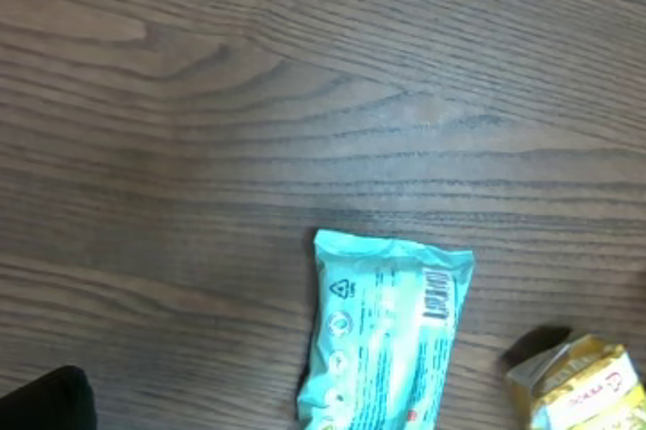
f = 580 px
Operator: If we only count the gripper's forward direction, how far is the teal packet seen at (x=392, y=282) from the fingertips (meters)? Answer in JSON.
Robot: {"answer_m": 0.168}
